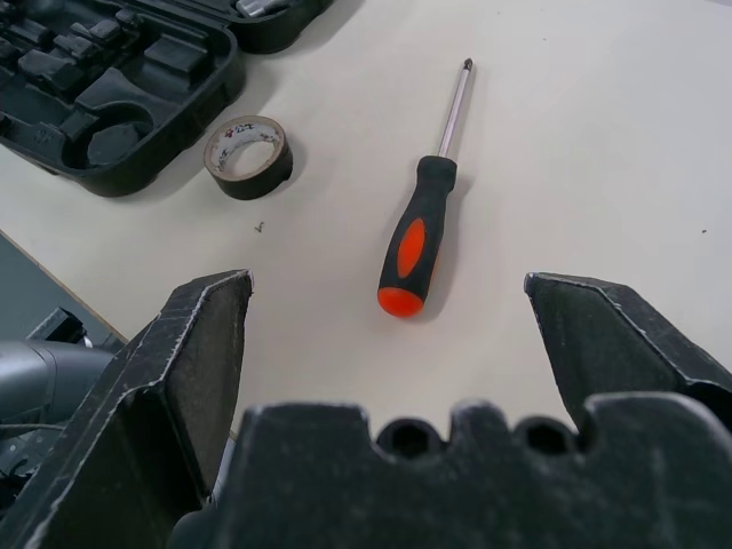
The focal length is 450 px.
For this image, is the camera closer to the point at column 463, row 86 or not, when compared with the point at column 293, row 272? nope
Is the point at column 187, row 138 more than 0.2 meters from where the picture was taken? yep
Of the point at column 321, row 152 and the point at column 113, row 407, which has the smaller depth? The point at column 113, row 407 is closest.
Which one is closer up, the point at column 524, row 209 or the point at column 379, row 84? That would be the point at column 524, row 209.
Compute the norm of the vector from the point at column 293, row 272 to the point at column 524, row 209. About 0.125 meters.
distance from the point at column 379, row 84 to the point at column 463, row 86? They're about 0.053 meters apart.
